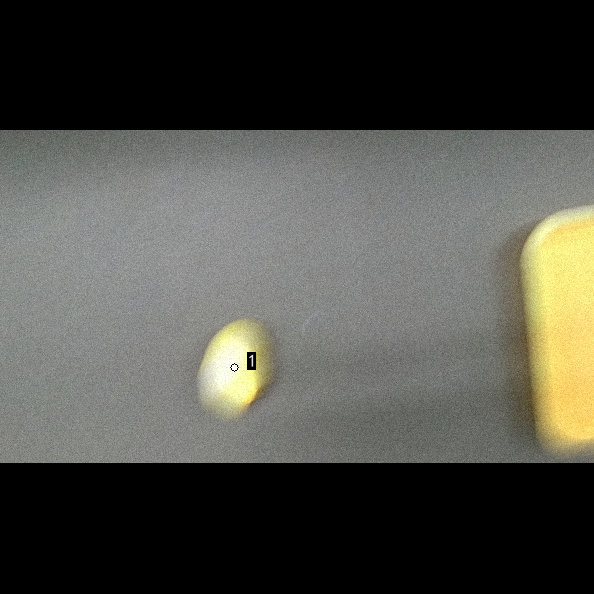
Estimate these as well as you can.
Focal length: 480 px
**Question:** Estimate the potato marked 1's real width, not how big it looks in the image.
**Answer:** About 2.6 in.

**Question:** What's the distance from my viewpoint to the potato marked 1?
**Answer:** About 20.1 in.

